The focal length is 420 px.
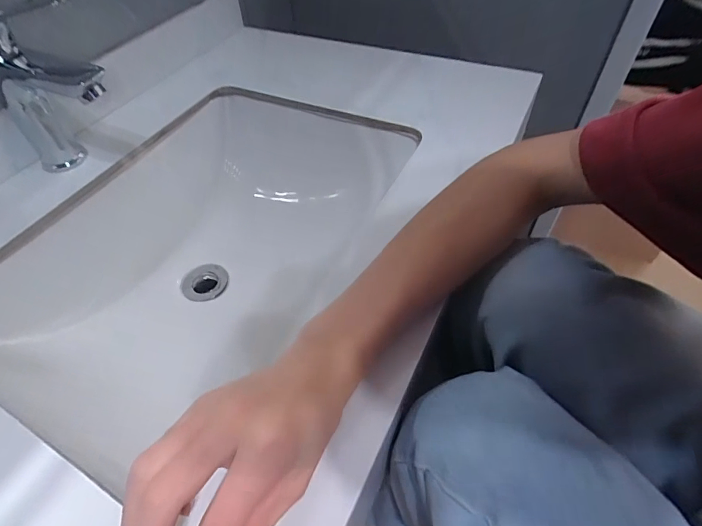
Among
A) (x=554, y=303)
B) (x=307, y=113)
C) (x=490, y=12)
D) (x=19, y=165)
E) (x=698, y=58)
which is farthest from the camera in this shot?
(x=698, y=58)

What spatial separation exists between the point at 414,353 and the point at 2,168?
0.45 meters

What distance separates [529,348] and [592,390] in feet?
0.16

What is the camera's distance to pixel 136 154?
46.7 cm

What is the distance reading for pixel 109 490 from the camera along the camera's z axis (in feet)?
0.83

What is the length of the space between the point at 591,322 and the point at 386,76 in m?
0.46

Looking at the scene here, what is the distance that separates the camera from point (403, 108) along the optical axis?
0.65 m

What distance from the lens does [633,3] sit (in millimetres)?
554

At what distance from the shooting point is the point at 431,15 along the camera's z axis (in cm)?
57.1

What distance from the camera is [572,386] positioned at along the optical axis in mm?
302

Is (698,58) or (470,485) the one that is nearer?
(470,485)

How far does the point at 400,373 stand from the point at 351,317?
0.05 metres

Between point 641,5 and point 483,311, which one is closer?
point 483,311

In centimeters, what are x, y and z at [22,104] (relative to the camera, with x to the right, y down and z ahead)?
(-32.7, -15.7, 38.5)

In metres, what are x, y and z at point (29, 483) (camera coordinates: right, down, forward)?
(-0.203, 0.139, 0.253)

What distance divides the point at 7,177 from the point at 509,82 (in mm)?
624

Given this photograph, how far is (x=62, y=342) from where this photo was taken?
0.42m

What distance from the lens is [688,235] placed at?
305mm

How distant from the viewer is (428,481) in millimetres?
269

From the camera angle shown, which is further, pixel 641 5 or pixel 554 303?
pixel 641 5

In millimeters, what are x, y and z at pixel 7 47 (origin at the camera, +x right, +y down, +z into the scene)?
(-320, -201, 357)

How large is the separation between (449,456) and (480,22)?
0.68 meters

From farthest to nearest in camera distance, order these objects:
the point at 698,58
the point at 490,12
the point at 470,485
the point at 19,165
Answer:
1. the point at 698,58
2. the point at 490,12
3. the point at 19,165
4. the point at 470,485
